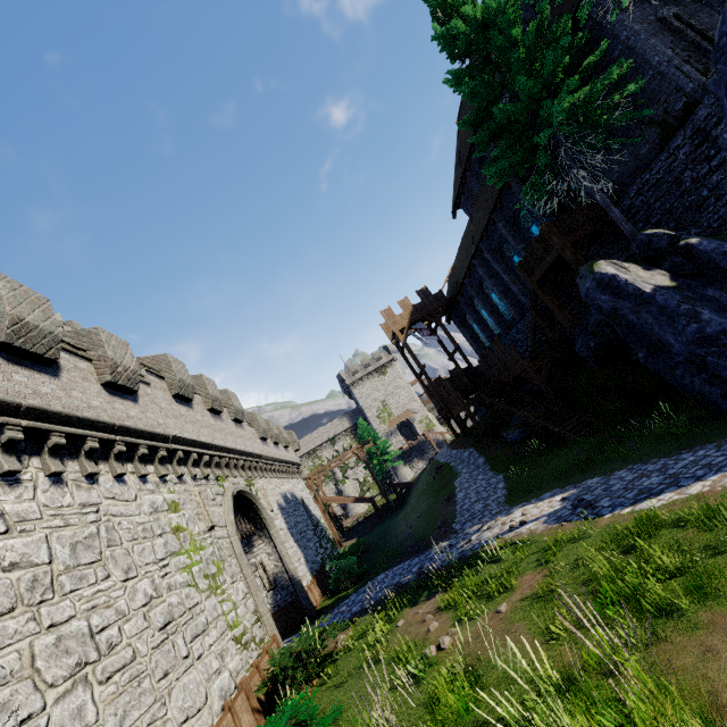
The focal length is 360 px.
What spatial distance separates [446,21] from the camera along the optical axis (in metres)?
15.0

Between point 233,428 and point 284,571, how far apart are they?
7535 mm

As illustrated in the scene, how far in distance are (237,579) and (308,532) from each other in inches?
506

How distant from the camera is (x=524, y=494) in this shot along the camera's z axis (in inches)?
607

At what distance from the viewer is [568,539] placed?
9.23 m

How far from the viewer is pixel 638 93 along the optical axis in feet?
43.0

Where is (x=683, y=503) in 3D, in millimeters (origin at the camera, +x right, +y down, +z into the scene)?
(6749, 2961, 7672)

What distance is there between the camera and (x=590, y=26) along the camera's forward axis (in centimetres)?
1340

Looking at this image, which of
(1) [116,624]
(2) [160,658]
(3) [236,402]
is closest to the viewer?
(1) [116,624]

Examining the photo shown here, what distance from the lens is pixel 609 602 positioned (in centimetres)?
564

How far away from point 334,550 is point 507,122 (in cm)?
2972

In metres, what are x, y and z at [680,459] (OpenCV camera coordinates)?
(8.55, 2.58, 9.79)

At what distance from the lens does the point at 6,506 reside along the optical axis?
6.44 m

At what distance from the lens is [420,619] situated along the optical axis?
9.80 m

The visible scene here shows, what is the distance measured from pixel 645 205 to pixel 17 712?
70.5 ft

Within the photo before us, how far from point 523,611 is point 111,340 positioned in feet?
41.9

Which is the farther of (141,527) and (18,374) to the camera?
(141,527)

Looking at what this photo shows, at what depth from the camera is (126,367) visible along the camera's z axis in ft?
36.1

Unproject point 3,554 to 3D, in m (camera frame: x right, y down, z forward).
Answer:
(-5.91, 3.15, 5.98)

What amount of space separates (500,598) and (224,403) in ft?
53.5

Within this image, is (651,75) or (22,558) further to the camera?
(651,75)

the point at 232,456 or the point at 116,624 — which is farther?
the point at 232,456

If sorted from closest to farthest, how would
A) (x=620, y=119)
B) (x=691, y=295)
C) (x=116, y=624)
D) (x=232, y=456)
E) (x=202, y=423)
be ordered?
(x=116, y=624) → (x=691, y=295) → (x=620, y=119) → (x=202, y=423) → (x=232, y=456)
